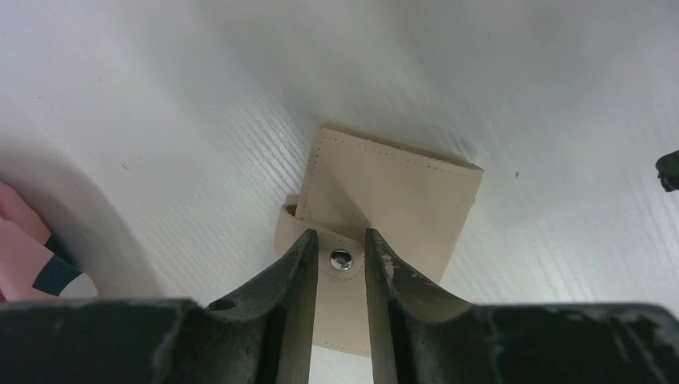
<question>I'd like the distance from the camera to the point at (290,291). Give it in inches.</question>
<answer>The camera is 3 in from the point at (290,291).</answer>
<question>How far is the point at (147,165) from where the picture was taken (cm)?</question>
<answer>That's 16 cm.</answer>
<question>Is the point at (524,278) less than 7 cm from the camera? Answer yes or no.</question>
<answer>No.</answer>
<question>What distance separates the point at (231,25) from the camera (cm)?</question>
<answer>About 14 cm.</answer>
